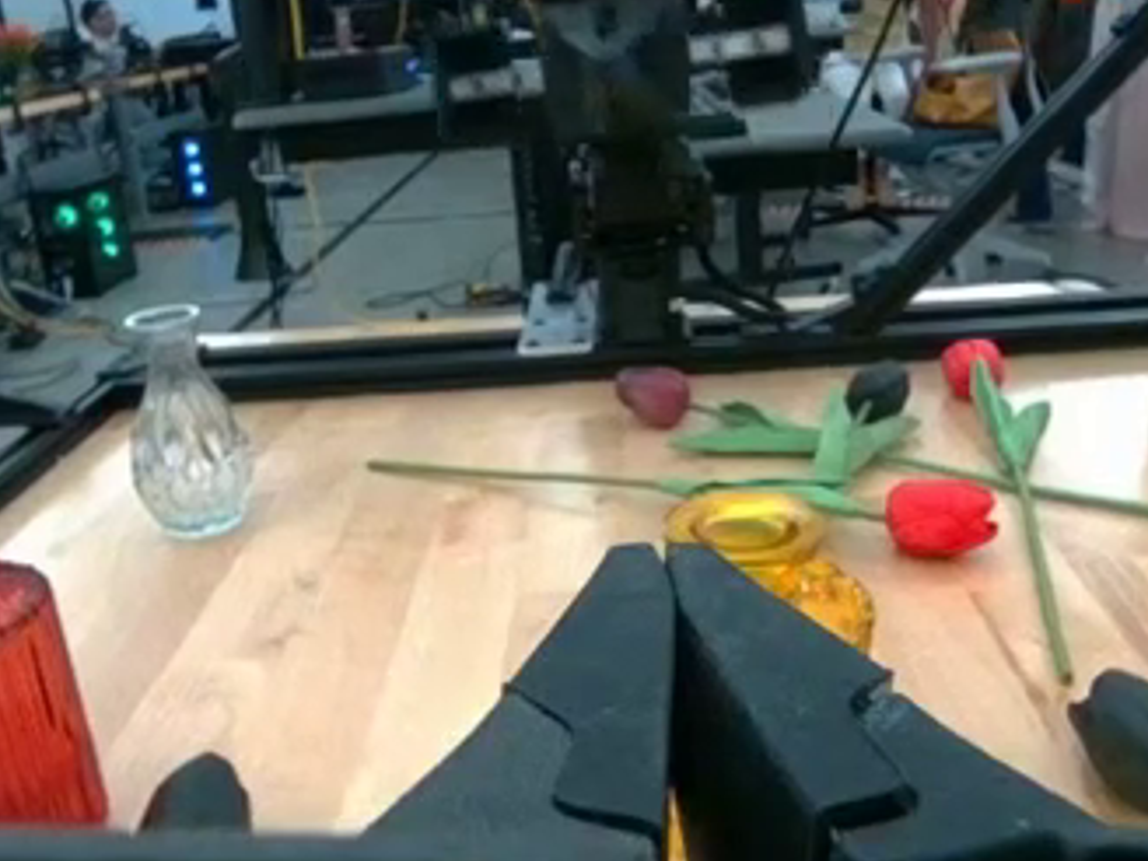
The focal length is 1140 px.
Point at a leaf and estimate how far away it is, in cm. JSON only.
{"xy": [834, 449], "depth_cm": 58.9}
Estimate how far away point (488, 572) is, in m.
0.517
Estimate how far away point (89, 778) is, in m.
0.361
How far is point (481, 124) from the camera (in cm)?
58.6
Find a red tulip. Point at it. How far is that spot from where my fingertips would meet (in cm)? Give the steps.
Where the fingertips would meet: at (664, 619), depth ≈ 11.0 cm
Red tulip: at (943, 526), depth ≈ 48.5 cm
Ahead = object depth - fingertip depth = 48.5 - 11.0 = 37.5 cm
Right of the fingertips ≈ 15.4 cm
Down from the fingertips ≈ 2.6 cm
Straight-line distance = √(ahead² + right² + down²) = √(37.5² + 15.4² + 2.6²) = 40.6 cm
